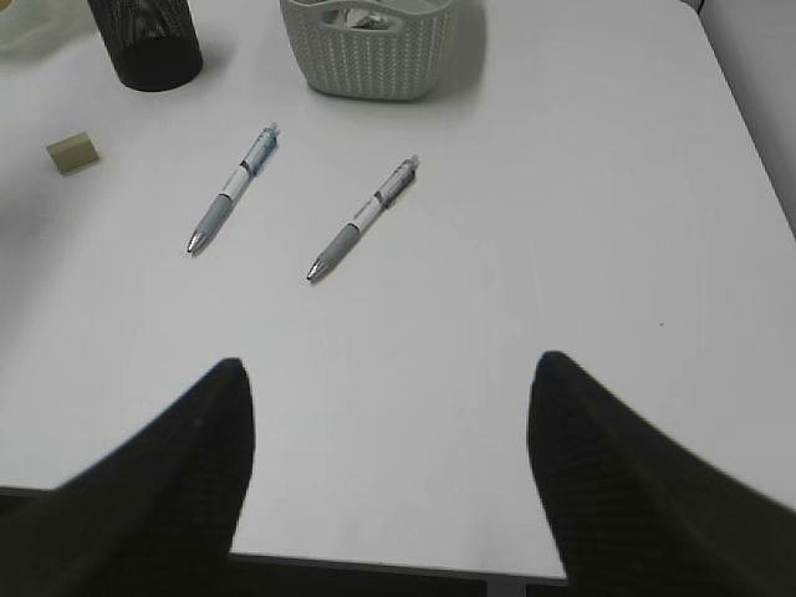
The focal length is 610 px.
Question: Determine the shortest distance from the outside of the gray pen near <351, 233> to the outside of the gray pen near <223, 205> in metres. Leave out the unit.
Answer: 0.08

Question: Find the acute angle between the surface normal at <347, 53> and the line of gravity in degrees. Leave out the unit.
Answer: 84

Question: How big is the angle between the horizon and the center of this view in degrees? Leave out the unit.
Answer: 55

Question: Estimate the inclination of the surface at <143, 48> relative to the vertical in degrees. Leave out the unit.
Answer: 1

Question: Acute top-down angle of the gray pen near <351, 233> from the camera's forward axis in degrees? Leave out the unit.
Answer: 32

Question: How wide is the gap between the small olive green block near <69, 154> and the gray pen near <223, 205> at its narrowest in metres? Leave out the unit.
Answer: 0.11

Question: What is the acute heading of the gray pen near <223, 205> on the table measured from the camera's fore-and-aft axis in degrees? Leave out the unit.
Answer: 18

